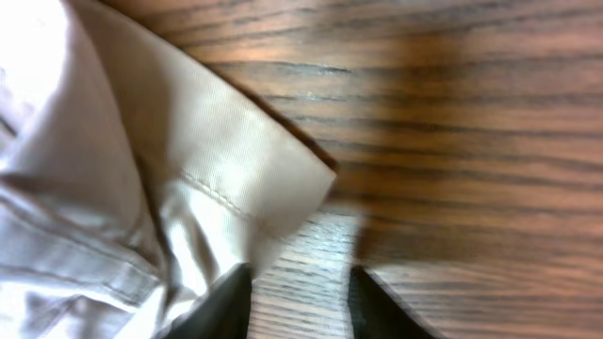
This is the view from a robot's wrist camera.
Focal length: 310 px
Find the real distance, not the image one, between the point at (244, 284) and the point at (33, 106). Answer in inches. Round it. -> 4
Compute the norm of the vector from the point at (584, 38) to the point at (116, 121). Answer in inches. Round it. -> 5
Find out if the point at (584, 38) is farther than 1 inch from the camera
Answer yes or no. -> yes
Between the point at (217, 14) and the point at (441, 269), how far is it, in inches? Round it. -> 4
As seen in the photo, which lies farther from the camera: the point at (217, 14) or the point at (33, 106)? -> point at (33, 106)
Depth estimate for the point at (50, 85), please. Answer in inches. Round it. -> 4
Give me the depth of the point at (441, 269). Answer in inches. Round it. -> 4
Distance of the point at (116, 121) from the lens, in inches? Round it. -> 4
